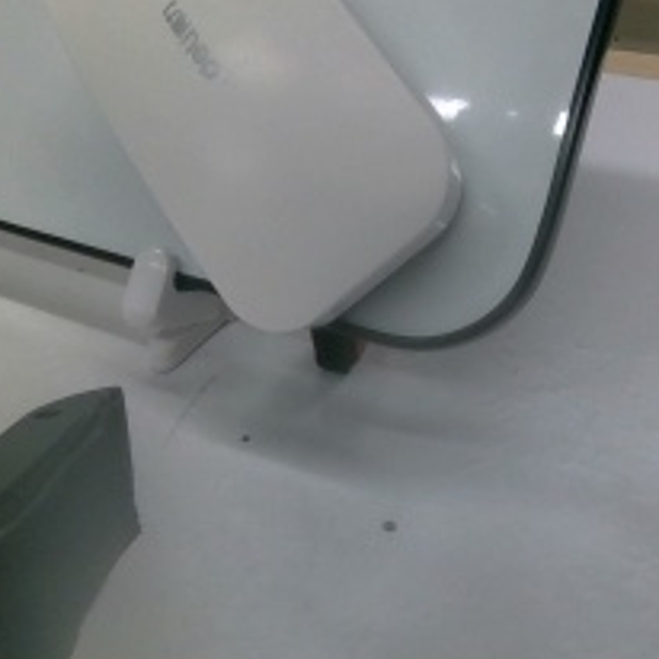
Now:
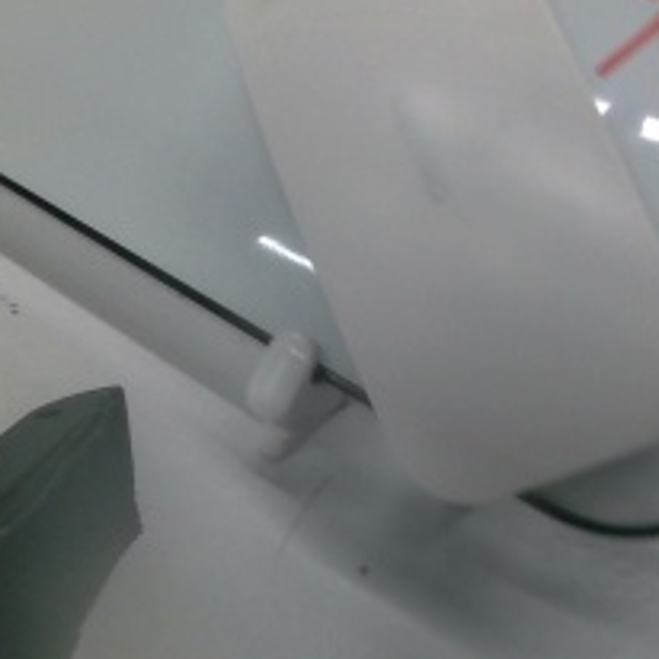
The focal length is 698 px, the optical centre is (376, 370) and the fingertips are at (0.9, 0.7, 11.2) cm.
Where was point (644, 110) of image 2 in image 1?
out of view
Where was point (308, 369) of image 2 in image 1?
[168, 277]
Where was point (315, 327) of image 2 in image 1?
[167, 240]
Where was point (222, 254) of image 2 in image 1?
[88, 205]
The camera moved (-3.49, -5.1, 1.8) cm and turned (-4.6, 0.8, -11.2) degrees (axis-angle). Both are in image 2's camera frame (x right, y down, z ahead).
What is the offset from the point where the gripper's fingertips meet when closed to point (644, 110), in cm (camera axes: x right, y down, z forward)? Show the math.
In image 1: out of view, so can't triangulate
Depth ≈ 13.7 cm
Right of the camera = (x − centre x) × depth ÷ focal length = (644 − 376) × 13.7 ÷ 698 = 5.3 cm
Down from the camera = (y − centre y) × depth ÷ focal length = (110 − 370) × 13.7 ÷ 698 = -5.1 cm
Offset = (right, down, depth) − fingertips = (5.3, -5.1, 13.7) − (0.9, 0.7, 11.2) = (4.4, -5.8, 2.5) cm
Would the fingertips close on that exact spot? no
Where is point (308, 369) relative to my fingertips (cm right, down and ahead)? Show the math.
In image 1: (168, 277)
Lens distortion: small
Corrected for the turn = (168, 277) rotated by (4.6, -0.8, 11.2) degrees = (182, 178)
Shift in y = 178 − 369 = -191 px
Pixels from centre = 178 − 370 = -192 px
Depth = (focal length × move down − pixels from centre × move ahead) ÷ shift = (698 × (-5.1) − (-192) × 1.8) ÷ (-191) = (-3559.8 − (-345.6)) ÷ (-191) = -3214.2 ÷ (-191) = 16.8 cm
Right of the camera = (x − centre x) × depth ÷ focal length = (308 − 376) × 16.8 ÷ 698 = -1.6 cm
Down from the camera = (y − centre y) × depth ÷ focal length = (369 − 370) × 16.8 ÷ 698 = 0.0 cm
Offset = (right, down, depth) − fingertips = (-1.6, 0.0, 16.8) − (0.9, 0.7, 11.2) = (-2.5, -0.7, 5.6) cm
Would the fingertips close on that exact spot? no
